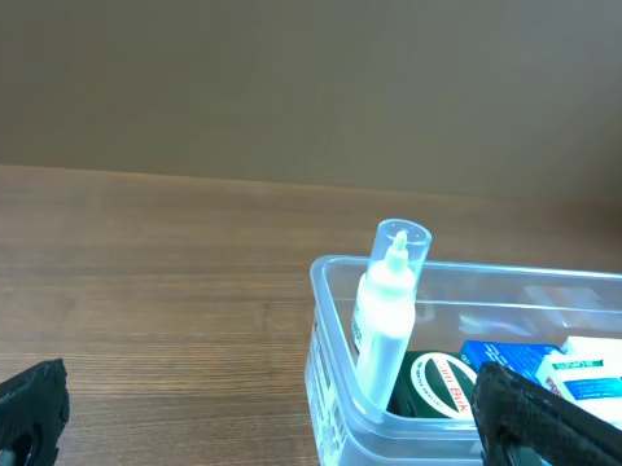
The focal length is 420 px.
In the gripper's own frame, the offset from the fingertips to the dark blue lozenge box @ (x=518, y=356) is 18.7 cm right, 15.1 cm down and 17.4 cm forward.
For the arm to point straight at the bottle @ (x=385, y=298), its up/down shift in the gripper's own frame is 6.3 cm down.
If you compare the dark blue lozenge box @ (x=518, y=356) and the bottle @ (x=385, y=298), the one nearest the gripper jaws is the bottle.
